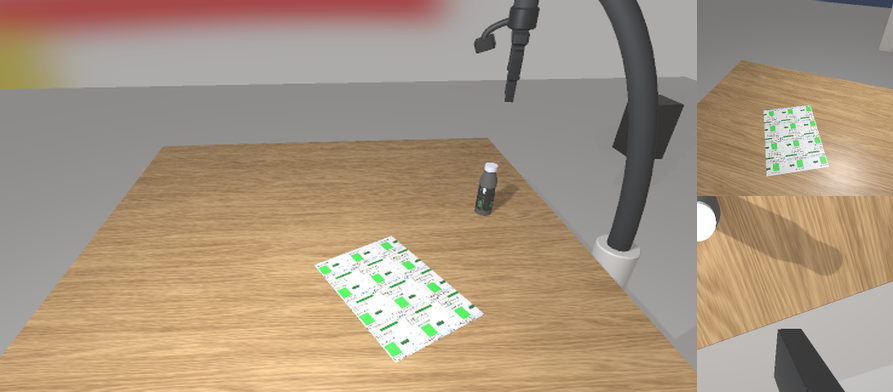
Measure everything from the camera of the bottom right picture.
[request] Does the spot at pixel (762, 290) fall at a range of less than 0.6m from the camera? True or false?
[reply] true
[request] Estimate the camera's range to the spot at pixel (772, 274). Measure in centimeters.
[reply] The spot at pixel (772, 274) sits about 44.1cm away.
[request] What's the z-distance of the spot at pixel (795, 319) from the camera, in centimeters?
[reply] The spot at pixel (795, 319) sits about 143.8cm away.
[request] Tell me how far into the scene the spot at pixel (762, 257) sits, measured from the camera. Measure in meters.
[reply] Approximately 0.429m.
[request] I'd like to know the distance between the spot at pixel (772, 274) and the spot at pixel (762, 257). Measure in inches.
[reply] Straight line: 1.0in.
